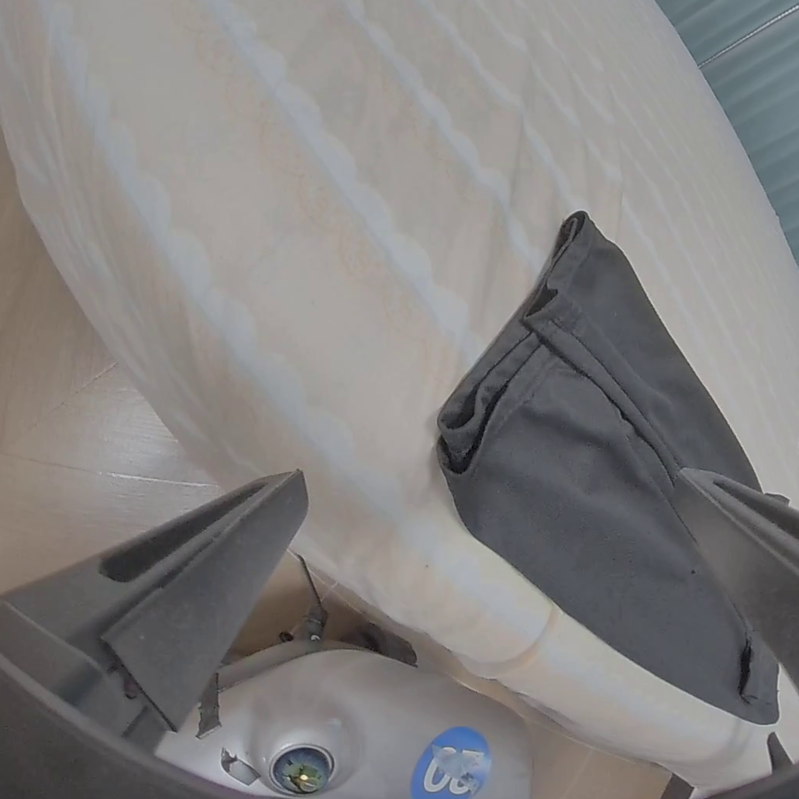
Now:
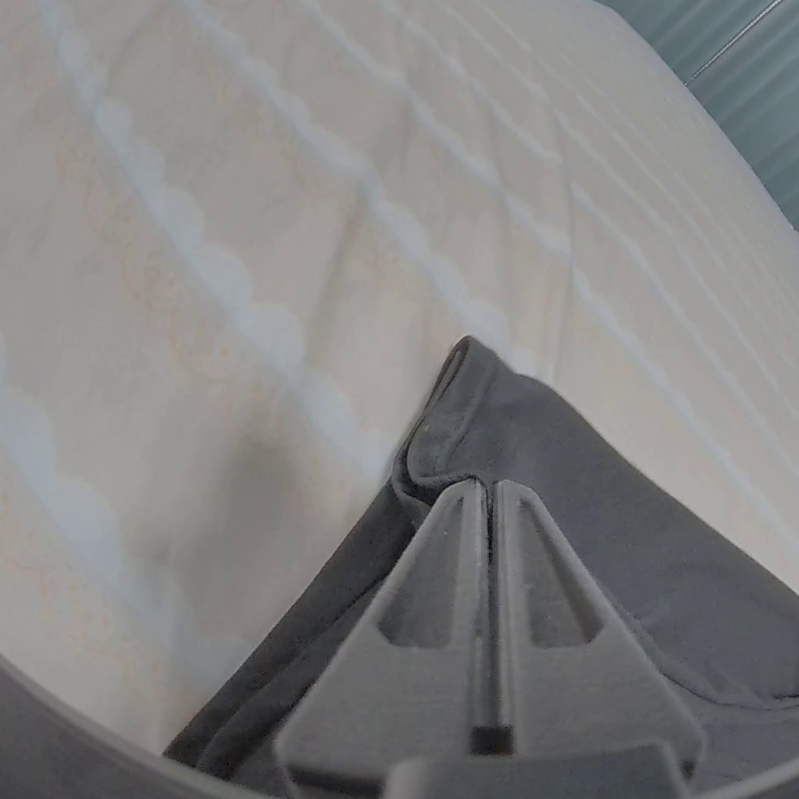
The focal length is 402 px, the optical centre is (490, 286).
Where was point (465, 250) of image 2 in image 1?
[568, 166]
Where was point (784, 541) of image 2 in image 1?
[739, 421]
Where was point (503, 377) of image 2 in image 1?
[599, 237]
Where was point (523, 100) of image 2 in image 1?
[589, 72]
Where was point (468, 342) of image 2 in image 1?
[582, 214]
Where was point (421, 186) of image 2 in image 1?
[544, 122]
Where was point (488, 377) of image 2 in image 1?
[593, 234]
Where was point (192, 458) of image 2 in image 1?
[464, 238]
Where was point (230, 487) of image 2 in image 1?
[481, 257]
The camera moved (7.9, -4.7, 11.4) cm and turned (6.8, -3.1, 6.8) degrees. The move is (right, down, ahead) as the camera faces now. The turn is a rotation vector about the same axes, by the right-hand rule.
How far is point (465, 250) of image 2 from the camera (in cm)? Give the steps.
Same point in image 1: (568, 166)
Lens distortion: small
Without the rotation = (568, 166) rotated by (-6.8, 3.1, -6.8) degrees = (576, 206)
Shift in x = 576 - 465 = 111 px
Pixels from centre = 576 - 490 = 86 px
Depth = (focal length * move right - pixels from centre * move ahead) / shift = (402 * 7.9 - 86 * 11.4) / 111 = (3175.8 - 980.4) / 111 = 2195.4 / 111 = 19.8 cm
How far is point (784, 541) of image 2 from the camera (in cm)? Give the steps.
Same point in image 1: (739, 421)
Lens distortion: too large to triangulate
Estimated depth ~ 24.9 cm
